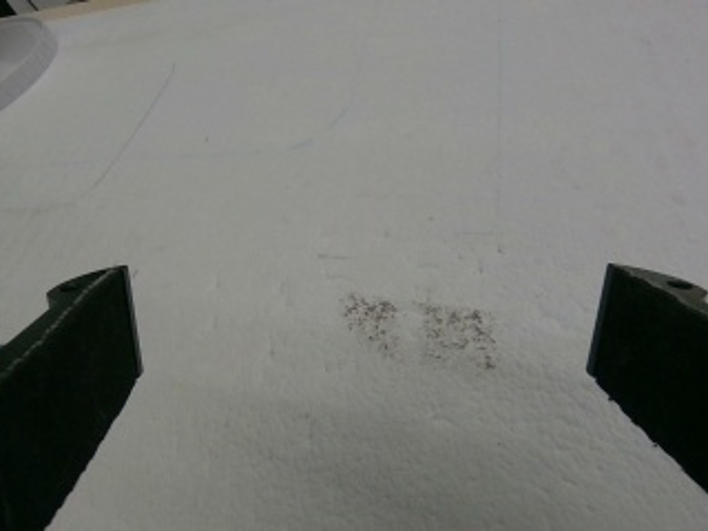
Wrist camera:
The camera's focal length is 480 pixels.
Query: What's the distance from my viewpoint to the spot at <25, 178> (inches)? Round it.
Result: 11in from the camera.
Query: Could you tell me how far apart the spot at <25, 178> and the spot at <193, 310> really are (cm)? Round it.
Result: About 17cm.
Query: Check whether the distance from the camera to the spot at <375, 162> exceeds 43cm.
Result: Nope.
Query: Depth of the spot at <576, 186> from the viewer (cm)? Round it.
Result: Its depth is about 18cm.
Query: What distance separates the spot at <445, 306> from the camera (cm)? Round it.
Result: Around 16cm.
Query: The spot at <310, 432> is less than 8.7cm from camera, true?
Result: Nope.
